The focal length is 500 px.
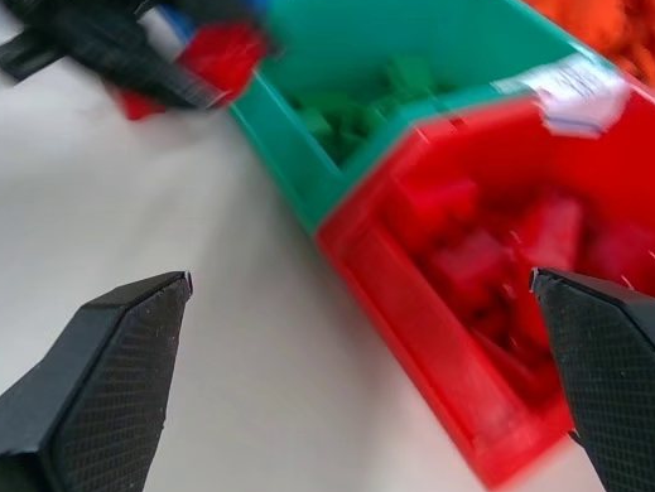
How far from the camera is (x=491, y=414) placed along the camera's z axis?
0.171 meters

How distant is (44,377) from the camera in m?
0.063

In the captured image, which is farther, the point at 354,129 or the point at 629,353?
the point at 354,129

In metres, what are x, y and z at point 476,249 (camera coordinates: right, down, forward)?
(0.061, 0.001, 0.205)

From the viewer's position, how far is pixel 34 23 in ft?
0.622

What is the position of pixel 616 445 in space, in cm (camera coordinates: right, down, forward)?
(4.3, 3.0, 7.3)

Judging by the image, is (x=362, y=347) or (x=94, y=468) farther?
(x=362, y=347)

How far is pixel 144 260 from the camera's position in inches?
9.65

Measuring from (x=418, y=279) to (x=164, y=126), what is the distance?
0.644 ft

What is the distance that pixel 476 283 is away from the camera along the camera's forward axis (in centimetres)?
19.6

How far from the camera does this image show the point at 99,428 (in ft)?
0.211

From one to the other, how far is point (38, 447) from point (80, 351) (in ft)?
0.048

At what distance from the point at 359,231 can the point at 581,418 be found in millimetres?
135

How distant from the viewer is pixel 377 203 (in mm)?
208

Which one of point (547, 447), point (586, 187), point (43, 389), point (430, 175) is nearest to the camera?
point (43, 389)

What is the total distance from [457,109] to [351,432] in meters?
0.141

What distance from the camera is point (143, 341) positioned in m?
0.079

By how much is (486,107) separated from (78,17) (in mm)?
169

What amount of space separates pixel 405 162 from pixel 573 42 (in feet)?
0.472

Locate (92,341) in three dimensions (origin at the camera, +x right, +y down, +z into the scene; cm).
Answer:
(-3.2, 1.3, 6.8)

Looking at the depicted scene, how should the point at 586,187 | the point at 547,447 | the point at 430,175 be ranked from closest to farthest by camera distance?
the point at 547,447 < the point at 430,175 < the point at 586,187

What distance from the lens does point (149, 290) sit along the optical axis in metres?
0.085
